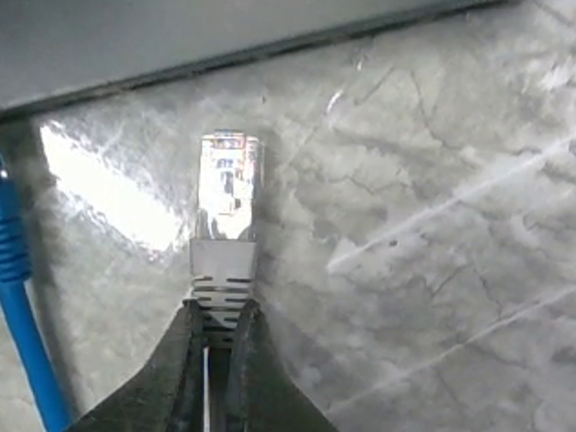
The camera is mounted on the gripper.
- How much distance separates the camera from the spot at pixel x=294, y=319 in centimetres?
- 15.9 cm
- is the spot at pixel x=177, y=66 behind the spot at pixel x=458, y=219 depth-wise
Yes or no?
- no
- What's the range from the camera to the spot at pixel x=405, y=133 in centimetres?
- 15.2 cm
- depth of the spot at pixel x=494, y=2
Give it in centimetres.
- 14.7 cm
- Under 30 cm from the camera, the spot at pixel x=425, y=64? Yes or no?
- yes
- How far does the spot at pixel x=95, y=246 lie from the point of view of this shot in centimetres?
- 16.0 cm
